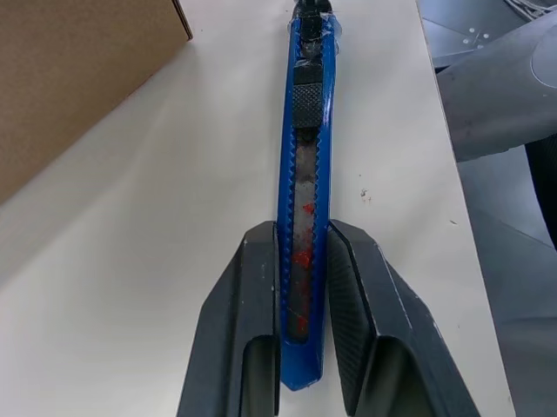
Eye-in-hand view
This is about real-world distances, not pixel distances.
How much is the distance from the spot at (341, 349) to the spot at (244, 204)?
6.2 centimetres
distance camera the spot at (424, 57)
13.0 centimetres
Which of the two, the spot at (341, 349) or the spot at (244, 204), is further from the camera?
The spot at (244, 204)
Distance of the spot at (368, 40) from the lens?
13.3 centimetres
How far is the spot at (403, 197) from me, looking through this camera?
11.4 centimetres
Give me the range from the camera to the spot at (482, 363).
9.8 centimetres
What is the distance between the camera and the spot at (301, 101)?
11.3 centimetres
